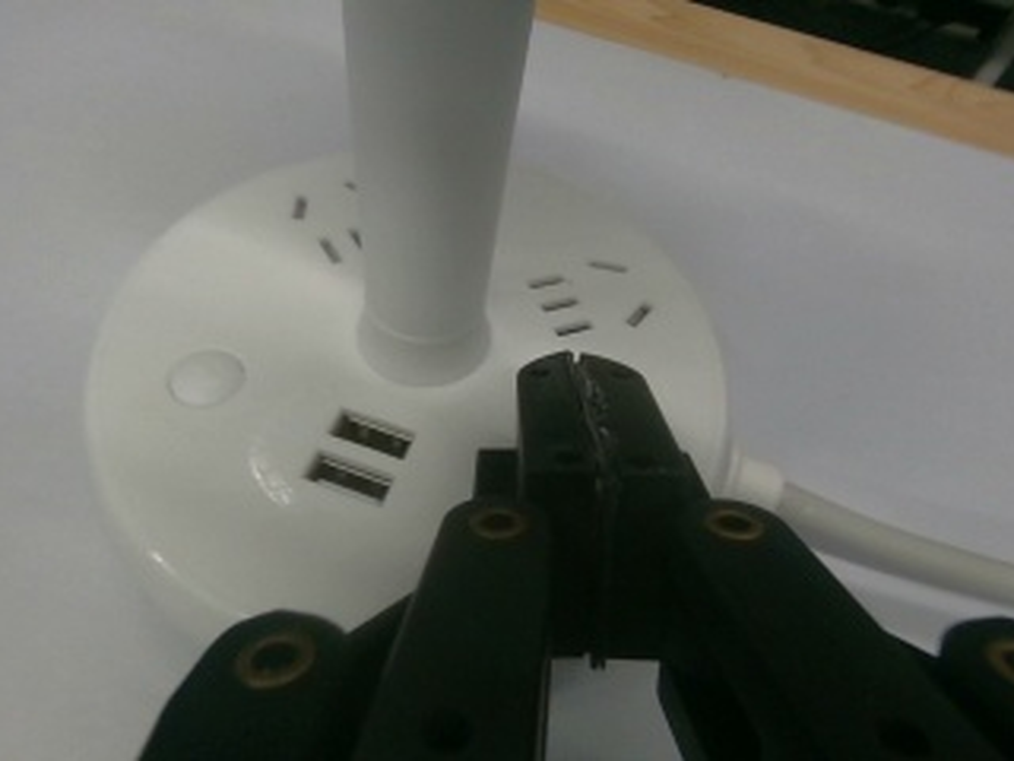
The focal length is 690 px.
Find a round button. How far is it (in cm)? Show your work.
Location: (207, 378)
Edges: (169, 377), (245, 377)
Span in pixels = 245 - 169 = 76 px
Physical span ~ 1.3 cm
Distance from the camera = focal length * physical span / span in pixels = 690 * 1.3 / 76 = 11.8 cm
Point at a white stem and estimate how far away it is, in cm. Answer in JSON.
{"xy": [429, 175], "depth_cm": 9.0}
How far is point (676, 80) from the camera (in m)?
0.252
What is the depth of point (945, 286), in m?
0.202
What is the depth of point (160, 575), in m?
0.099
